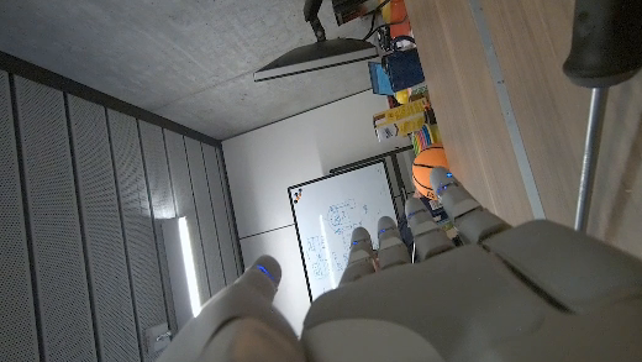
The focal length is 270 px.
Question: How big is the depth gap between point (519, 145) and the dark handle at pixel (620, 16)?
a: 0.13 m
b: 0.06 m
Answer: a

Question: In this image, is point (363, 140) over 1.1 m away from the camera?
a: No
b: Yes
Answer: b

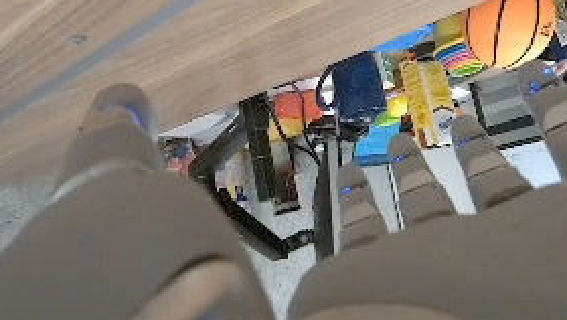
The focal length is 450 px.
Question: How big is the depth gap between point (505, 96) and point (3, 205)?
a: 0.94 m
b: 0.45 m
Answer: a

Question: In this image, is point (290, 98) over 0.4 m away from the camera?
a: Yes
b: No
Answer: a

